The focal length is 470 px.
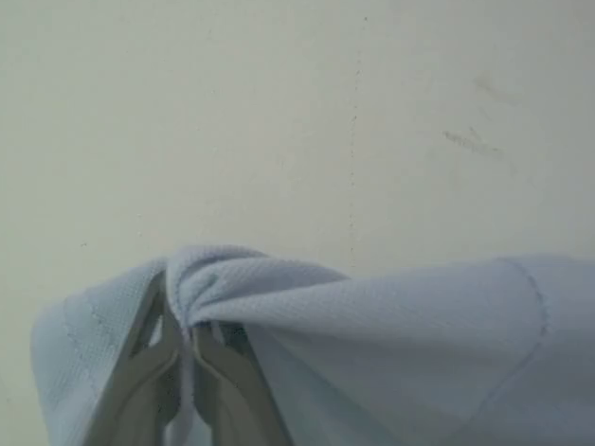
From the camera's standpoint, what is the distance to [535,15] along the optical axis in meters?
0.235

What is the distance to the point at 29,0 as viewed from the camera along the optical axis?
20.1cm

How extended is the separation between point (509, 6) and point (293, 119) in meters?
0.109

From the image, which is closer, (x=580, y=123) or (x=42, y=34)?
(x=42, y=34)

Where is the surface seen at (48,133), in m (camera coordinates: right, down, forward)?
(-0.123, -0.044, 0.214)

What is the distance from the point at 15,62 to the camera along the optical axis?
204 millimetres

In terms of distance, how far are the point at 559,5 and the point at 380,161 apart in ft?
0.346

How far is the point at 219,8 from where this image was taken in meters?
0.217

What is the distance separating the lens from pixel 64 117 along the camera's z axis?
21.4 cm

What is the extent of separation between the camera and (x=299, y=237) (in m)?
0.239

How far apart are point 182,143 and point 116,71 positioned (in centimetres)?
4.7

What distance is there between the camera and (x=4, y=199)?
213mm

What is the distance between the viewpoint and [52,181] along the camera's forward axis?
21.8cm

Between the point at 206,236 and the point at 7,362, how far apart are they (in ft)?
0.434

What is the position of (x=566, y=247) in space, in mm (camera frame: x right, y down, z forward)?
(134, 13, 268)

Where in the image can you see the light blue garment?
[449,362]
